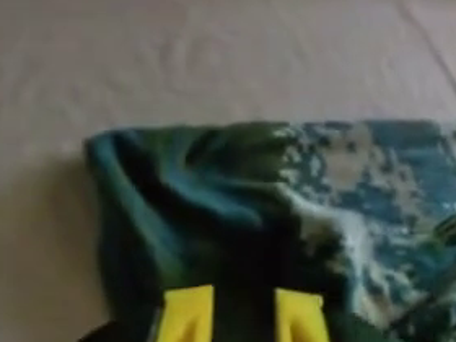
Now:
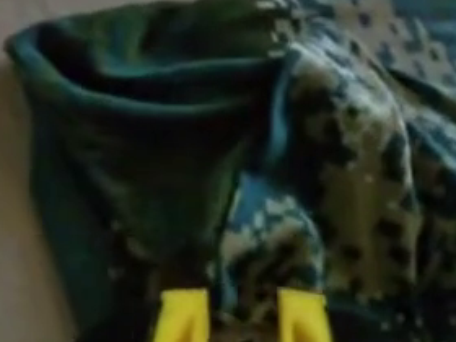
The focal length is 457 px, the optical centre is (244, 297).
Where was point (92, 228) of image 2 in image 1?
[150, 298]
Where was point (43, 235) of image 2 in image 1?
[107, 301]
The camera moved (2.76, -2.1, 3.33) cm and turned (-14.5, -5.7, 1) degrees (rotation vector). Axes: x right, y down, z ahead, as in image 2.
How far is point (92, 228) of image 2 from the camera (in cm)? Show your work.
Match in image 1: (150, 298)
Lens distortion: too large to triangulate
Depth ≈ 13.3 cm
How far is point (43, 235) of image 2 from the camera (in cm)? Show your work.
Match in image 1: (107, 301)
Lens distortion: too large to triangulate
Depth ≈ 13.4 cm
